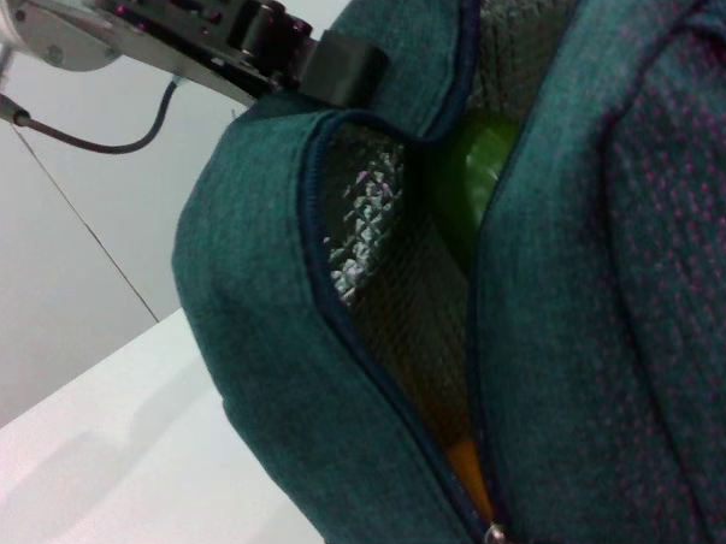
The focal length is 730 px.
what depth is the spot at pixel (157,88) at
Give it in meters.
About 1.337 meters from the camera.
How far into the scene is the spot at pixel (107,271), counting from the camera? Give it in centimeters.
The depth is 139.6 centimeters.
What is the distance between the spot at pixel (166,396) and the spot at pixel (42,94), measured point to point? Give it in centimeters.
Looks like 94.0 centimeters.
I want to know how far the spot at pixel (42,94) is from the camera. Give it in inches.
It's roughly 50.8 inches from the lens.
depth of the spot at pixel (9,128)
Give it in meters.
1.289 meters.
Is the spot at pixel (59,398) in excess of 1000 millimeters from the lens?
No.
